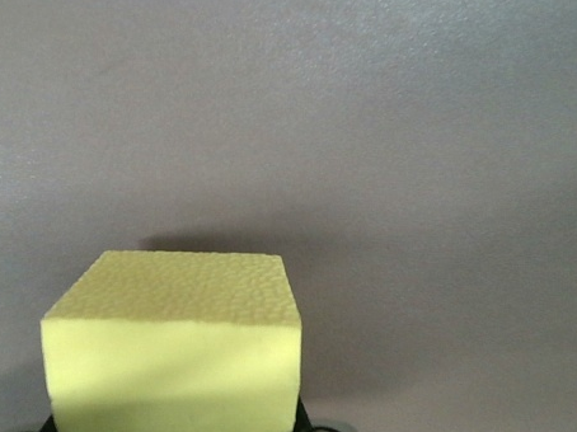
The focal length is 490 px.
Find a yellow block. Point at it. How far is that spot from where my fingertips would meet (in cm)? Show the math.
Where the fingertips would meet: pixel (185, 391), depth ~ 16.4 cm
Yellow block: pixel (170, 350), depth ~ 10.5 cm
Ahead = object depth - fingertip depth = 10.5 - 16.4 = -5.9 cm
Right of the fingertips ~ 0.1 cm
Down from the fingertips ~ -3.1 cm
Total distance = sqrt(ahead**2 + right**2 + down**2) = sqrt((-5.9)**2 + 0.1**2 + (-3.1)**2) = 6.7 cm
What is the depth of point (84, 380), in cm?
10.8
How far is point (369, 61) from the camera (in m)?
0.163
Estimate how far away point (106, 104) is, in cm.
17.2
